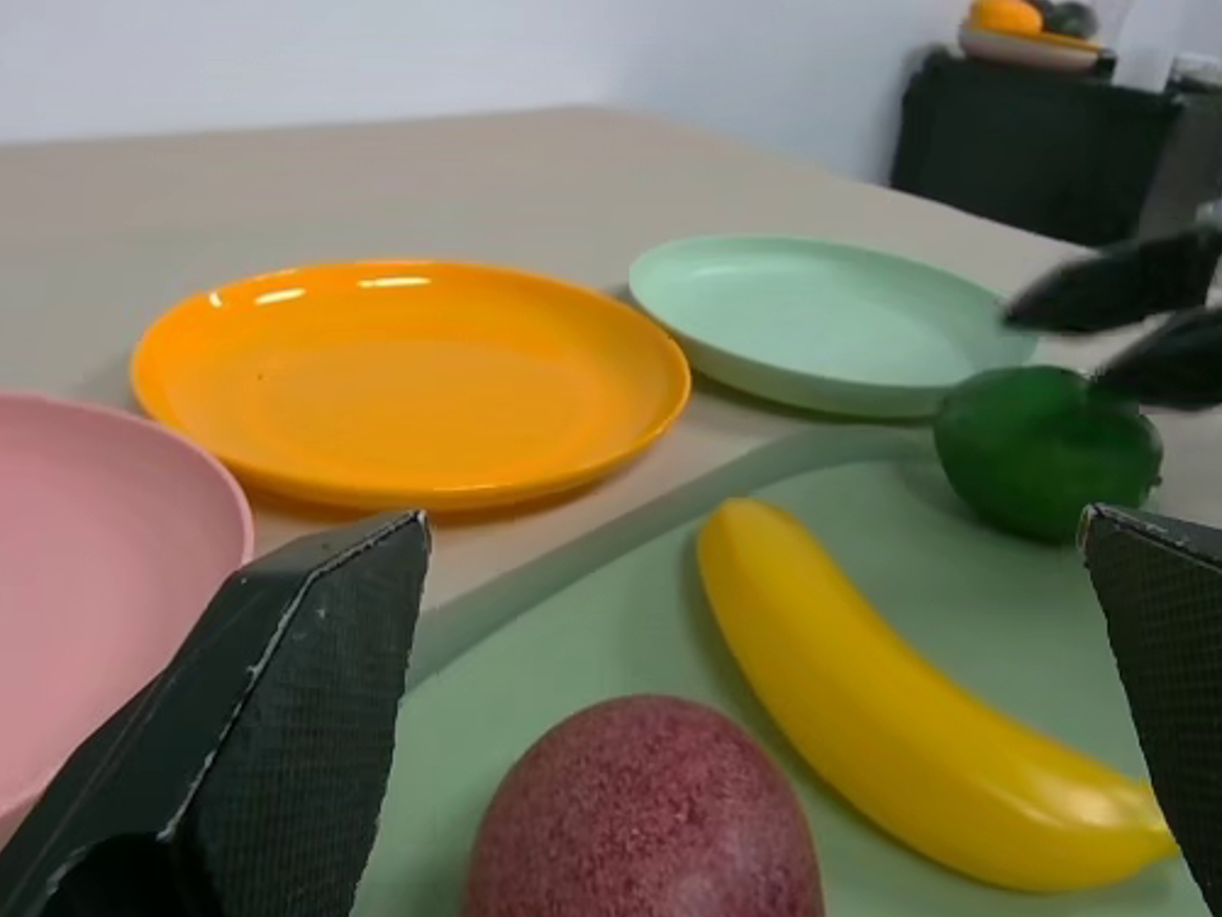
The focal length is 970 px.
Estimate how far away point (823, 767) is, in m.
0.207
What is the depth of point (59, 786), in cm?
6.0
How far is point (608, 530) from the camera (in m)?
0.297
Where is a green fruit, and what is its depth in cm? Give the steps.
Position in the image: (1037, 447)
Edge pixels: (1003, 528), (1084, 380)
Size in pixels = √((1084 − 1003)² + (528 − 380)²) = 169 px
True size ≈ 5.3 cm
Distance from the camera = focal length × true size / size in pixels = 970 × 5.3 / 169 = 30.4 cm
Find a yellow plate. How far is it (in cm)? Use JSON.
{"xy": [386, 381], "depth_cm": 36.9}
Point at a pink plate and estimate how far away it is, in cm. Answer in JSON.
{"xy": [67, 537], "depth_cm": 25.7}
